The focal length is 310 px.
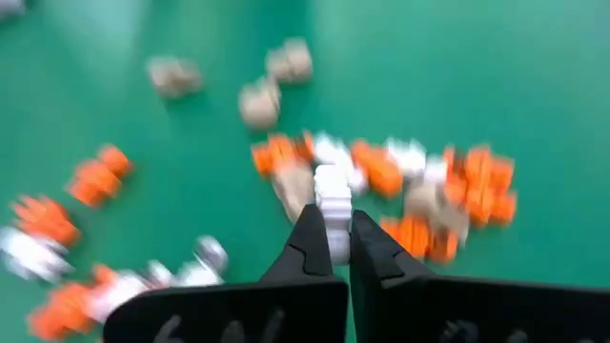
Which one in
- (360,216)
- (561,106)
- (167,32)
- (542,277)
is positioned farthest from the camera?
(167,32)

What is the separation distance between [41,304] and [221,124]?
133mm

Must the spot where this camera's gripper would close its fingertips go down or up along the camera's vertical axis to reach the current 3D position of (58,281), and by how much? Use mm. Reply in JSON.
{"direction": "down", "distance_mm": 36}

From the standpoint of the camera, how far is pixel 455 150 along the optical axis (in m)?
0.175

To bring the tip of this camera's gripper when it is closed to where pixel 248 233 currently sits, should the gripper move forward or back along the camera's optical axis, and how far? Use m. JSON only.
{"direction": "forward", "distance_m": 0.049}

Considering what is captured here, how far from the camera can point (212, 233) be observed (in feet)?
0.525

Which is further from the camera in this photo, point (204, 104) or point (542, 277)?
point (204, 104)

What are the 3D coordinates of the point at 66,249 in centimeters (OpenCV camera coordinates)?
(-12.4, 4.0, 15.8)

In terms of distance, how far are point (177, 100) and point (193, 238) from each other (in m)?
0.113

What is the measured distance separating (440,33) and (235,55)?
0.530 feet

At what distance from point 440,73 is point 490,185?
95mm

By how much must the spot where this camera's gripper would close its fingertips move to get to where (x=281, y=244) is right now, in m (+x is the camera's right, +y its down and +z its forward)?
(-0.023, 0.017, 0.044)

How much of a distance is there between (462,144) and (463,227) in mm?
57

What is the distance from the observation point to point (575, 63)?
20.7 cm

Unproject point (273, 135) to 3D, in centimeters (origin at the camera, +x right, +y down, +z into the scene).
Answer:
(-2.1, -2.3, 19.5)

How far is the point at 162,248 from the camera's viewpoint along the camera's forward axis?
0.158 metres

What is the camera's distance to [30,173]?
7.68 inches

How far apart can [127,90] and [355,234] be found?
0.227 metres

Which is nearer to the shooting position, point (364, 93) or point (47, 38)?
point (364, 93)

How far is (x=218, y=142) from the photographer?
0.646 feet

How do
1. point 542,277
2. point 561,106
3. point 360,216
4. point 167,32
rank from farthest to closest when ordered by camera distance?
point 167,32 > point 561,106 > point 542,277 > point 360,216

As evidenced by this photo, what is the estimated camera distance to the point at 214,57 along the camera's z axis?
247mm

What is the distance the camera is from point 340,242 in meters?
0.093

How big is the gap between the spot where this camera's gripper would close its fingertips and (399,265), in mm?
44

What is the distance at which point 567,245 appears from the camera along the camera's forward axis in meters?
0.139

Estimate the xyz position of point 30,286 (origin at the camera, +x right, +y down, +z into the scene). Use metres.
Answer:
(-0.138, 0.057, 0.153)
